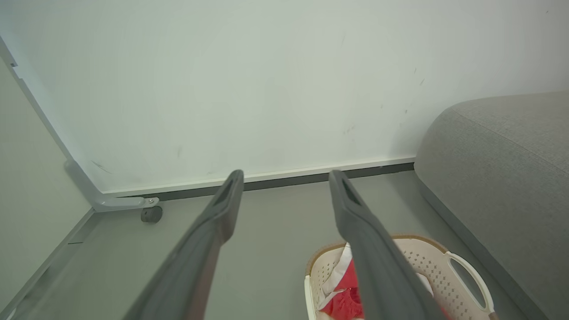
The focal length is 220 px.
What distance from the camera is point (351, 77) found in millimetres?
632

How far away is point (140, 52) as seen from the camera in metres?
0.530

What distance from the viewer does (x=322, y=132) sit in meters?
0.720

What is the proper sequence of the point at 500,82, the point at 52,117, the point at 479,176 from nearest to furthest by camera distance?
1. the point at 479,176
2. the point at 52,117
3. the point at 500,82

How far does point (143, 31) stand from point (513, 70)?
1125mm

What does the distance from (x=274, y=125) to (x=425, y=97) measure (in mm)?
504

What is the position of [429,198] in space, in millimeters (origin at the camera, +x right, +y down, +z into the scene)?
(439, 90, 653)

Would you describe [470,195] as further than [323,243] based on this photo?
No

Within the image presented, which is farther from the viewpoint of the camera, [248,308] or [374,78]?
[374,78]

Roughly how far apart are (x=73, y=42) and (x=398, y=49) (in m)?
0.863

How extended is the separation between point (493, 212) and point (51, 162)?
109.4cm

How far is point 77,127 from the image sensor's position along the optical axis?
60.8cm

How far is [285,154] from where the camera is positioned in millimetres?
749

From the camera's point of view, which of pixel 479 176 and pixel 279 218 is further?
pixel 279 218

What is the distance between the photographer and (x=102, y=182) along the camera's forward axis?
716 millimetres

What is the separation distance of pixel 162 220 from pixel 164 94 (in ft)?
1.333

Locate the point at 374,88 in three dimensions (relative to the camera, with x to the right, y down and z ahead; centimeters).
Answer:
(27.1, -25.0, 66.0)

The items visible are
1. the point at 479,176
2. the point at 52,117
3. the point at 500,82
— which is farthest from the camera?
the point at 500,82

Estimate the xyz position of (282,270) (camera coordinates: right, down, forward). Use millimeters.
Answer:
(-12, 269, 566)

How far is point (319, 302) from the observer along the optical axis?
47.3 cm

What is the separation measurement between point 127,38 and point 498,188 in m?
0.917

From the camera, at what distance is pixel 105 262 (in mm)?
591

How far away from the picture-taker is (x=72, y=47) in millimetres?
500
